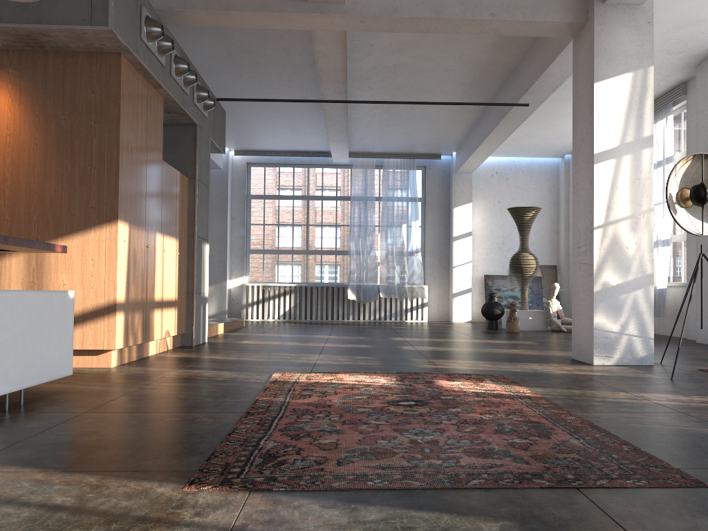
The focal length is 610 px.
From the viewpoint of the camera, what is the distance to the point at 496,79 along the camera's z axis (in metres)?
9.41

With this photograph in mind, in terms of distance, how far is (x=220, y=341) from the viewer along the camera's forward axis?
26.9ft

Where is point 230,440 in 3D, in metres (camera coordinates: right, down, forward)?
(-0.66, 0.71, 2.70)

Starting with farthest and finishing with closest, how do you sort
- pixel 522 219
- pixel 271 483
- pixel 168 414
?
pixel 522 219, pixel 168 414, pixel 271 483

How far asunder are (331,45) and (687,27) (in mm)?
4390

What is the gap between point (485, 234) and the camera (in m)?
14.8

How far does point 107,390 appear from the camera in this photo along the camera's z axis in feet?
13.2

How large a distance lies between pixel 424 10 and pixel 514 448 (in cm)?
475

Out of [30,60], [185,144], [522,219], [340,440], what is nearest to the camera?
[340,440]

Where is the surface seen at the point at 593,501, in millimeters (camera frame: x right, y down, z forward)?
(682, 711, 1954)

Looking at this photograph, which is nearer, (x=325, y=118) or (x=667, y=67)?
(x=667, y=67)

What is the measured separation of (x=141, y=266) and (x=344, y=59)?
3.53 meters

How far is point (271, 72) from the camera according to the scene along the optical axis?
923 centimetres

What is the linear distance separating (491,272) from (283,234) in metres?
5.09

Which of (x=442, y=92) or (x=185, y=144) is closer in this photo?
(x=185, y=144)

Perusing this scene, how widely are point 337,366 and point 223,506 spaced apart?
364cm

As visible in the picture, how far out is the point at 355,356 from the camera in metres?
6.38

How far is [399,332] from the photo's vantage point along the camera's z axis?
10.5 m

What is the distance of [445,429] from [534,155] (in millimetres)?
12564

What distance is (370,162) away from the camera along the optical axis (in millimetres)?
14506

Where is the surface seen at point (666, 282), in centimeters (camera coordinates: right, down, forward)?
(456, 6, 975)

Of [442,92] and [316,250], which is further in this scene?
[316,250]

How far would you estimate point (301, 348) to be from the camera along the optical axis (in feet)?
23.9
